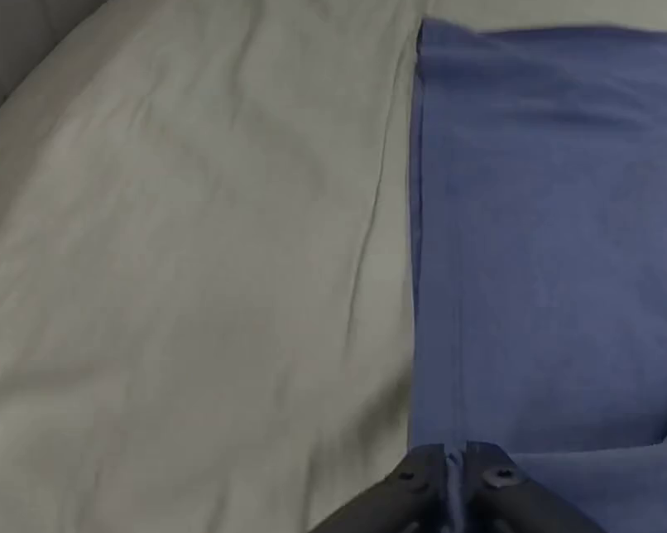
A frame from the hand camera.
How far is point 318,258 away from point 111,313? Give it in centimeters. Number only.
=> 12.9
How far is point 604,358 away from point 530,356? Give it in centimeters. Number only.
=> 3.2
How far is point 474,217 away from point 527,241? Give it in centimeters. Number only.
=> 3.1
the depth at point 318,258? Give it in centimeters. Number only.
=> 25.0
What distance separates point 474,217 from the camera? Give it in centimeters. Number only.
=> 23.5
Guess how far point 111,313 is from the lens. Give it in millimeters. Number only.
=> 264
